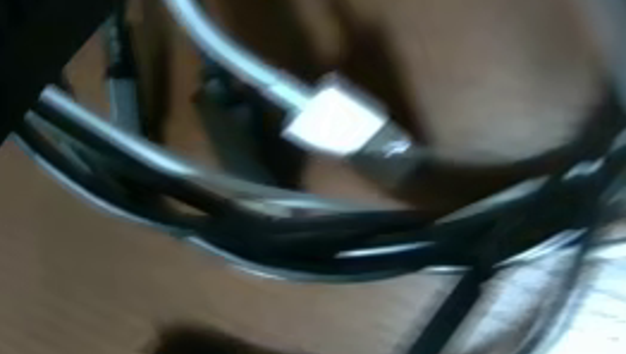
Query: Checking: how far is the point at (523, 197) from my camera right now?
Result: Somewhere near 6 in.
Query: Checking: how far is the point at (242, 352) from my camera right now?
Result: Somewhere near 8 in.
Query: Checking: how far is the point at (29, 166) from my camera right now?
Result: Somewhere near 9 in.
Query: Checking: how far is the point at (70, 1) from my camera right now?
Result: Somewhere near 5 in.
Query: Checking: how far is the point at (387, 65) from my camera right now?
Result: Somewhere near 6 in.
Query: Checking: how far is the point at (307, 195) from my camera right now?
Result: Somewhere near 7 in.
